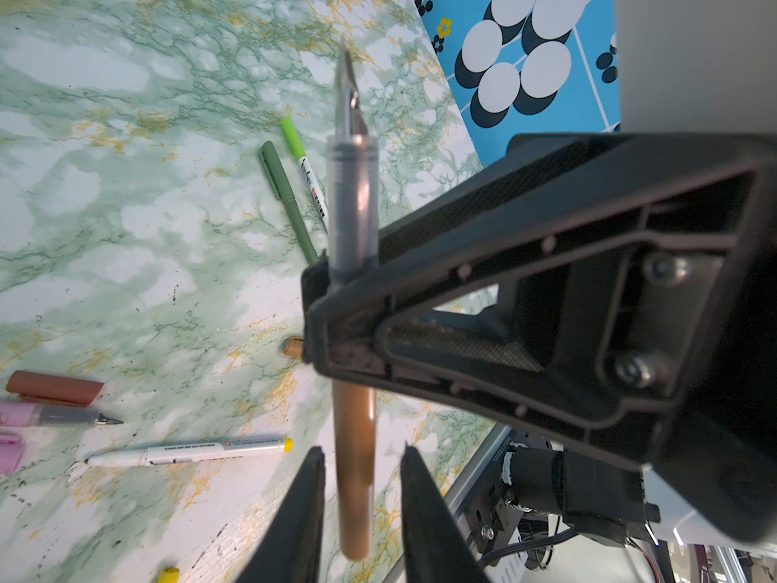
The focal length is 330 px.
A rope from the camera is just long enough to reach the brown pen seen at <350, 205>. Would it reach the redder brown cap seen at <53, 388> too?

no

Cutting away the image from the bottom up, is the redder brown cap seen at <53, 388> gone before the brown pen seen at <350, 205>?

yes

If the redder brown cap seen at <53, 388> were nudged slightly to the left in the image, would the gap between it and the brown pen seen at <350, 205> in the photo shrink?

no

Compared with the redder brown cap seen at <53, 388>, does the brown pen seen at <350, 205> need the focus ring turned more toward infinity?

no

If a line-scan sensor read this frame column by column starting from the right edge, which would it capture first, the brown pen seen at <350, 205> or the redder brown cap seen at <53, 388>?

the brown pen

